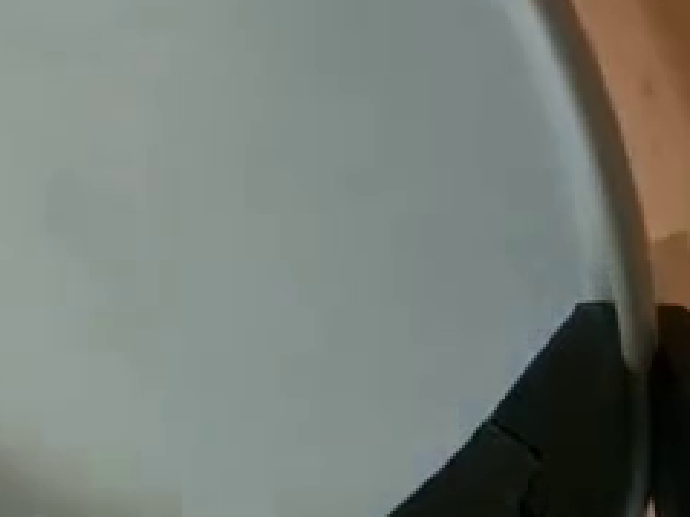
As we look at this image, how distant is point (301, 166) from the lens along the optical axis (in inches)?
5.37

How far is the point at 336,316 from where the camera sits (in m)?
0.143

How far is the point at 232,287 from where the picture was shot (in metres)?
0.154

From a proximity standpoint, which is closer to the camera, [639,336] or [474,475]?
[474,475]

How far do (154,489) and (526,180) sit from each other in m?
0.101

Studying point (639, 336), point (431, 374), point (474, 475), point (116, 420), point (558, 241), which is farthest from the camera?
point (116, 420)

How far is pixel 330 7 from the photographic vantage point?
4.81 inches

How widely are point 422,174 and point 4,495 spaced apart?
121 millimetres

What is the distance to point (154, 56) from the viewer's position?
14.5cm

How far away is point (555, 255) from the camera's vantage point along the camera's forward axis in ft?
0.374

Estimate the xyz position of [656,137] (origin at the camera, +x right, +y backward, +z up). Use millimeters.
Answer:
(88, -253, 34)

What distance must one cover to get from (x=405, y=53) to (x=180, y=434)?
3.38 inches

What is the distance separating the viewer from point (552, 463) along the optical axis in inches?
2.65

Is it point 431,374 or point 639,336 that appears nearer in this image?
point 639,336

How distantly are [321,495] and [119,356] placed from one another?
0.044 metres

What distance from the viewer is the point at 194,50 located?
0.461ft

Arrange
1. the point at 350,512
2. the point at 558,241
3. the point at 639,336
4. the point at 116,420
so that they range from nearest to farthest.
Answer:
the point at 639,336 → the point at 558,241 → the point at 350,512 → the point at 116,420

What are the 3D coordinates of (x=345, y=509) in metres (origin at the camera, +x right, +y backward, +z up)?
(0.001, -0.156, -0.040)

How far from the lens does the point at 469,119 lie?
0.116m

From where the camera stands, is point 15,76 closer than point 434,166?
No

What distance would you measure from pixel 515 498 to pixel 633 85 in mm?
212

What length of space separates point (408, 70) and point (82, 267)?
78mm

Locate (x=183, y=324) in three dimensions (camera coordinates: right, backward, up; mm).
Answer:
(-25, -164, -11)
